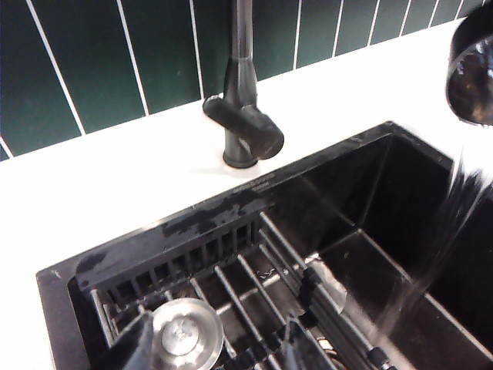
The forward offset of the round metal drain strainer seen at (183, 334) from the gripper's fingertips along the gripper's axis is 6.7 in.
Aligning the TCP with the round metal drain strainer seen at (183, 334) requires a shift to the left.
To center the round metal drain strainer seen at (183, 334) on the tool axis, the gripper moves 2.4 in left and 8.7 in down.
